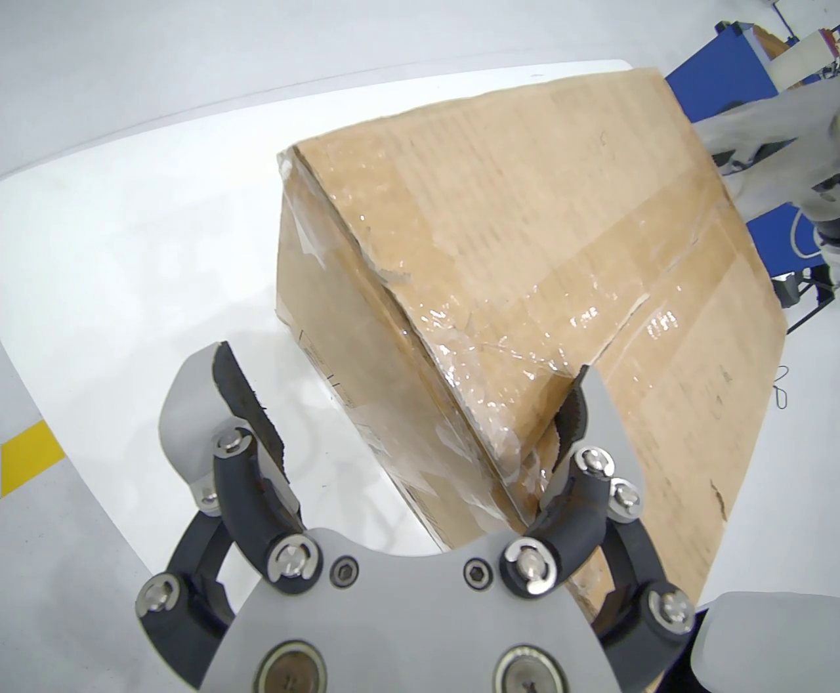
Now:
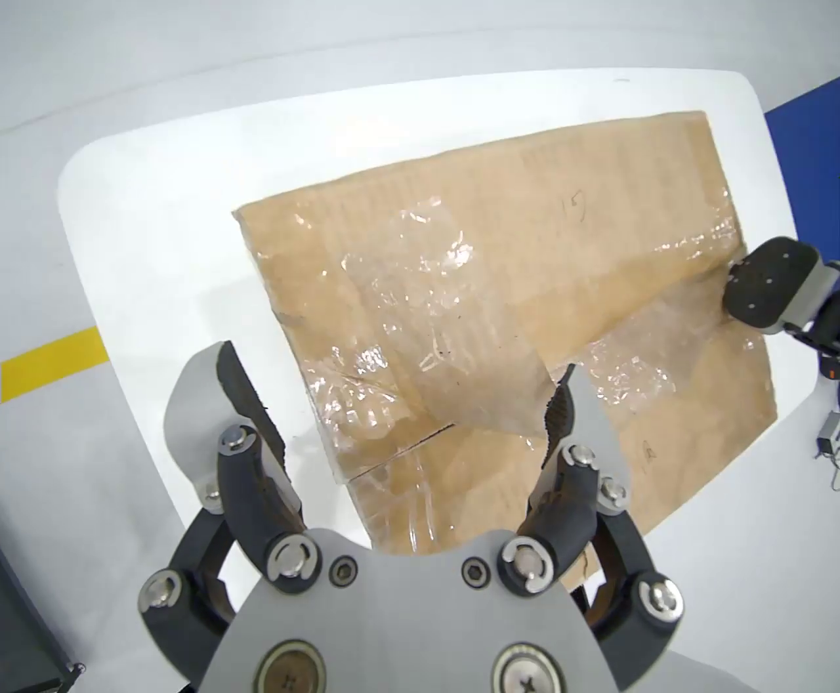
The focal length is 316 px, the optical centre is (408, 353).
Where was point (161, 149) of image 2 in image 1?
[97, 173]
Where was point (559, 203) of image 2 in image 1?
[593, 142]
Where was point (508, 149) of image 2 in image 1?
[539, 91]
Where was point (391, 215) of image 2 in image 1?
[461, 153]
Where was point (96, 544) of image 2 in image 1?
[75, 687]
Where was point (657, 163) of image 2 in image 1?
[643, 109]
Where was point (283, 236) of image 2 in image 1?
[354, 178]
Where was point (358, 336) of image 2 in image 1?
[469, 292]
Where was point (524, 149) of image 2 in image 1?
[551, 92]
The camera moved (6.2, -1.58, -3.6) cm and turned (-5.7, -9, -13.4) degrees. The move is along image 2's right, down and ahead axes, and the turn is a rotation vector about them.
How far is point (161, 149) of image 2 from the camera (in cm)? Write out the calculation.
In image 1: (97, 173)
Lens distortion: too large to triangulate
Depth by eye ≈ 24.8 cm
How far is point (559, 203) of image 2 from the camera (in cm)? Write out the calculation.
In image 1: (593, 142)
Lens distortion: too large to triangulate
Depth by eye ≈ 16.3 cm
